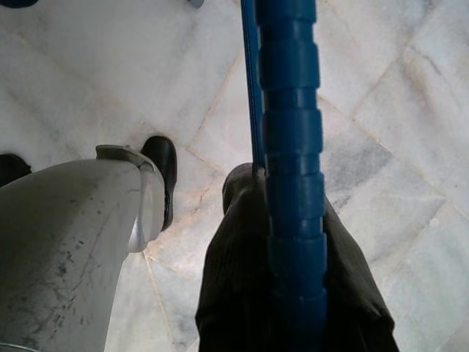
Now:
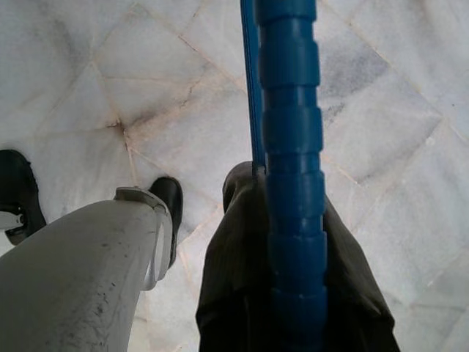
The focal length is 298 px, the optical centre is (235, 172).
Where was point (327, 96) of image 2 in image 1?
[333, 190]
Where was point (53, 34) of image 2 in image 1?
[66, 158]
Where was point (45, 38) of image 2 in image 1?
[58, 162]
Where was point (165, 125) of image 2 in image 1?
[178, 232]
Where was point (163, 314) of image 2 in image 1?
out of view
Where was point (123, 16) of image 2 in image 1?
[131, 134]
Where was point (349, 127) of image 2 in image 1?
[355, 217]
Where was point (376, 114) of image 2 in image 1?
[381, 201]
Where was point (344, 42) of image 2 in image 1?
[348, 138]
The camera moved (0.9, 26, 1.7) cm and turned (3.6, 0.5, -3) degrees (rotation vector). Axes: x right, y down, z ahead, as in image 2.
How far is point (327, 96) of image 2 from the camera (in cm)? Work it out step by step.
Same point in image 1: (333, 190)
Lens distortion: small
Corrected for the turn = (333, 190) rotated by (-3.6, -0.5, 3) degrees = (329, 214)
Parallax in y = 214 − 96 = 118 px
Pixels from centre = 214 − 172 = 42 px
Depth = (focal length × move down − pixels from centre × move ahead) ÷ parallax = (298 × 26 − 42 × 1.7) ÷ 118 = (7748 − 71.4) ÷ 118 = 7676.6 ÷ 118 = 65.1 cm
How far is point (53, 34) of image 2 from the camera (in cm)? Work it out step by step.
Same point in image 1: (66, 158)
Lens distortion: small
Corrected for the turn = (66, 158) rotated by (-3.6, -0.5, 3) degrees = (63, 168)
Parallax in y = 168 − 34 = 134 px
Pixels from centre = 168 − 172 = -4 px
Depth = (focal length × move down − pixels from centre × move ahead) ÷ parallax = (298 × 26 − (-4) × 1.7) ÷ 134 = (7748 − (-6.8)) ÷ 134 = 7754.8 ÷ 134 = 57.9 cm
